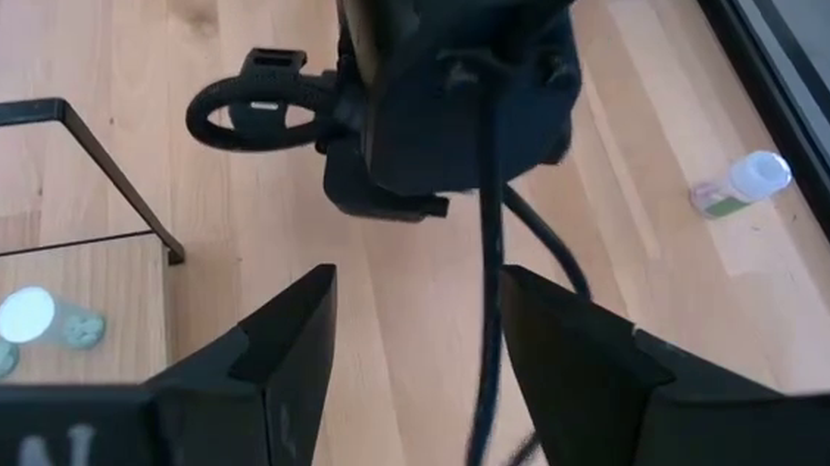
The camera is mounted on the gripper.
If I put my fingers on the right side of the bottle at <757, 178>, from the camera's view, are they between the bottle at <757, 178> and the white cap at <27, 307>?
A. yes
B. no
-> B
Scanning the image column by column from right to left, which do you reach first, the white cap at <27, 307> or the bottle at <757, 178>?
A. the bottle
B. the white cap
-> A
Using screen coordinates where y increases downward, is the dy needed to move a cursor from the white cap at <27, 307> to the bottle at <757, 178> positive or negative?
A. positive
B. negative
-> B
